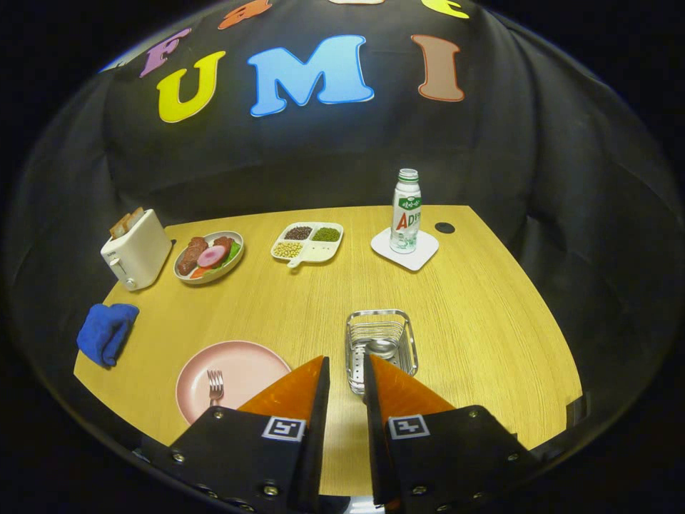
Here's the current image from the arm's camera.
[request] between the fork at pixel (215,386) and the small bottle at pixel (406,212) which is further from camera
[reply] the small bottle
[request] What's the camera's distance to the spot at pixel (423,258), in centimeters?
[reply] 47.8 cm or so.
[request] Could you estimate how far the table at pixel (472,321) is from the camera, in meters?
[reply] Depth: 0.336 m.
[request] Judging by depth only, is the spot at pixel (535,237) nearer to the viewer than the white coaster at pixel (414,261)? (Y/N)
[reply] N
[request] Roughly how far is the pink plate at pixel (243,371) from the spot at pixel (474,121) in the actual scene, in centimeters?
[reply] Approximately 87.4 cm.
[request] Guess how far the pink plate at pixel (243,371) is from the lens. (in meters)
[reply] Depth: 0.291 m.
